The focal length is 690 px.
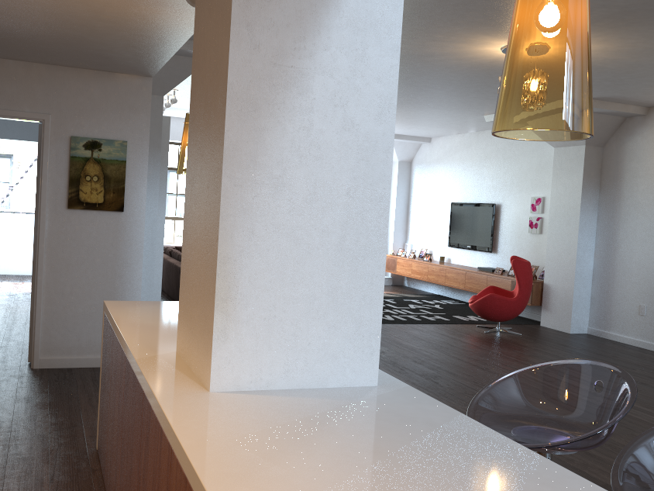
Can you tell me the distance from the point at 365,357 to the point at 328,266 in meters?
0.35

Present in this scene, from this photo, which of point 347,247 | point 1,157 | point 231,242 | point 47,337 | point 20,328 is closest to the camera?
point 231,242

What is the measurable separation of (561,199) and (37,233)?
22.9 ft

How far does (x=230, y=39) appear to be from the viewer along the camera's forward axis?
2137mm

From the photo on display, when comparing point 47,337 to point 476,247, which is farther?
point 476,247

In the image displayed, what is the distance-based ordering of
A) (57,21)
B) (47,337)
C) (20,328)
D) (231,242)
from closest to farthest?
(231,242) < (57,21) < (47,337) < (20,328)

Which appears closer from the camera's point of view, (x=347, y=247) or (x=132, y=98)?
(x=347, y=247)

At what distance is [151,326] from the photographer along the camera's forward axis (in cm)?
323

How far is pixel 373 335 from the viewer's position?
2406 mm

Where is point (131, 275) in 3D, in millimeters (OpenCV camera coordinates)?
(-1691, 261, 5889)

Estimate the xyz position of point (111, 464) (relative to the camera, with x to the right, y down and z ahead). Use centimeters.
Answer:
(-101, 103, 321)

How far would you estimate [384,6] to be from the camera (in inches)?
91.8

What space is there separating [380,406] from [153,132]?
558 centimetres

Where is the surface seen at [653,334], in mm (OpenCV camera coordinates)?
(3987, 1088, 8545)

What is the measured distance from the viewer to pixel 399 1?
235cm

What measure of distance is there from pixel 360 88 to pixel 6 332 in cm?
594

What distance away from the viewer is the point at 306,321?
230cm

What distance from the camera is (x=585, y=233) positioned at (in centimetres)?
940

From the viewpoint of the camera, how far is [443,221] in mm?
12989

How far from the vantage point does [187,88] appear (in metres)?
9.31

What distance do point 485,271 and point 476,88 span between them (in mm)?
4033

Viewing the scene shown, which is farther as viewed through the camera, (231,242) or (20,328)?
(20,328)

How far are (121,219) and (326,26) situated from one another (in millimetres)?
4008
